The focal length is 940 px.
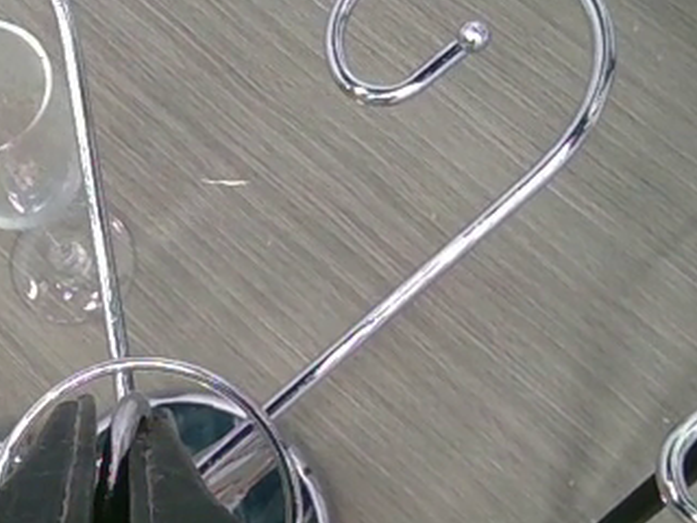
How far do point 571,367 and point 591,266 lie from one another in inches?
2.18

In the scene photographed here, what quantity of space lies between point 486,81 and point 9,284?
0.29 meters

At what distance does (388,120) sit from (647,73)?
14.3 cm

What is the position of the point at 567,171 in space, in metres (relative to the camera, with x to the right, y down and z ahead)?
(0.113, -0.047, 0.550)

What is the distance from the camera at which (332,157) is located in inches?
21.08

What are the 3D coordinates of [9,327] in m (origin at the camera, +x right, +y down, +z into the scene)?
(-0.182, 0.035, 0.485)

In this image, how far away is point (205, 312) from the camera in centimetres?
50.1

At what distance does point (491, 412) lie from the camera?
0.51 meters

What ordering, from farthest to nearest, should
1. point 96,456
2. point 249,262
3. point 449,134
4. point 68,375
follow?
point 449,134
point 249,262
point 68,375
point 96,456

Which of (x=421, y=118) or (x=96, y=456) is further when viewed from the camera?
(x=421, y=118)

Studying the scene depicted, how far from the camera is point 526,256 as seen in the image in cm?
53.2

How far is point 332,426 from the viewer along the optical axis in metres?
0.49

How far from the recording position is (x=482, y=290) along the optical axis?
20.64 inches

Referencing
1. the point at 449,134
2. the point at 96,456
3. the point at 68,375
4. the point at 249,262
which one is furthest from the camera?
the point at 449,134

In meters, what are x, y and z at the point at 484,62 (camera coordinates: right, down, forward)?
(0.071, -0.110, 0.562)

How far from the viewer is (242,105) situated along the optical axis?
1.763 ft

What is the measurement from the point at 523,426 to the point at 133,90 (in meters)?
0.28

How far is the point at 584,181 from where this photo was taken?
54.9 cm

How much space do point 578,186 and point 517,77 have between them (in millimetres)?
70

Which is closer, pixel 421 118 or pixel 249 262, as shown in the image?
pixel 249 262

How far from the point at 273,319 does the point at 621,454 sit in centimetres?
18.7

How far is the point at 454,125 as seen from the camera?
54.9 centimetres
